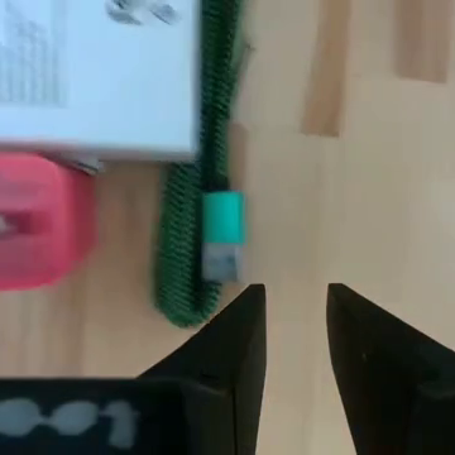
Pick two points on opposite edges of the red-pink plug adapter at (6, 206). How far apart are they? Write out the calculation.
Real size ≈ 3.5 cm
Endpoints: (5, 152), (8, 288)
Apparent size = √((8 − 5)² + (288 − 152)²) = 136 px
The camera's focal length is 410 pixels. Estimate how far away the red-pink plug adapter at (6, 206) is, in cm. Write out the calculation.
Distance = focal length × real size / apparent size = 410 × 3.5 / 136 = 10.6 cm
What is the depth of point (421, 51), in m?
0.157
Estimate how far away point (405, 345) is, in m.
0.071
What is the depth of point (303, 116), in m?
0.151
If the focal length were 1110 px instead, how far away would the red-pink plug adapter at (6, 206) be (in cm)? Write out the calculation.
Distance = focal length × real size / apparent size = 1110 × 3.5 / 136 = 28.6 cm
